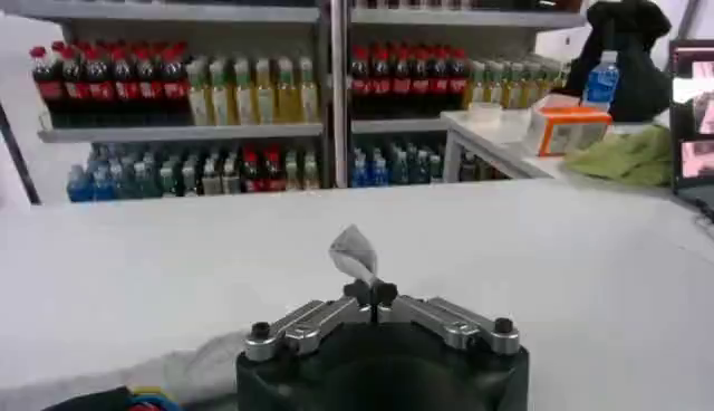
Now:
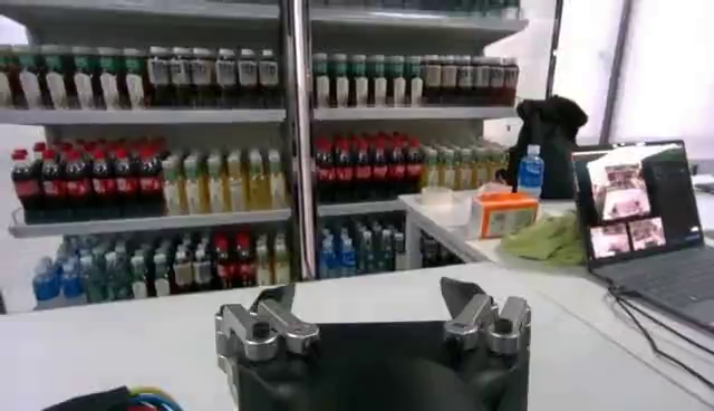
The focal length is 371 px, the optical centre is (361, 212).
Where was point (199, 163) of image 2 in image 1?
[225, 69]
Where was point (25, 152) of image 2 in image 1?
[43, 50]
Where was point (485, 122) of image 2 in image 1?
[539, 35]
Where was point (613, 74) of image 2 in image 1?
out of view
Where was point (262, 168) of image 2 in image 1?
[293, 76]
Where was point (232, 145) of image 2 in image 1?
[260, 50]
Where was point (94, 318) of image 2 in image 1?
[125, 214]
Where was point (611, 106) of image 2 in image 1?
[691, 20]
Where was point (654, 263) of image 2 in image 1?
out of view
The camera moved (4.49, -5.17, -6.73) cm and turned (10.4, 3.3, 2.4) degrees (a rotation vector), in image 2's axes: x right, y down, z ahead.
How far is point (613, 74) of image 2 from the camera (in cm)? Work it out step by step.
Same point in image 1: out of view, so can't triangulate
Depth by eye ≈ 230.8 cm
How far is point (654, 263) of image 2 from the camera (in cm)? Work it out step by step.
Same point in image 1: out of view, so can't triangulate
Depth by eye ≈ 72.3 cm
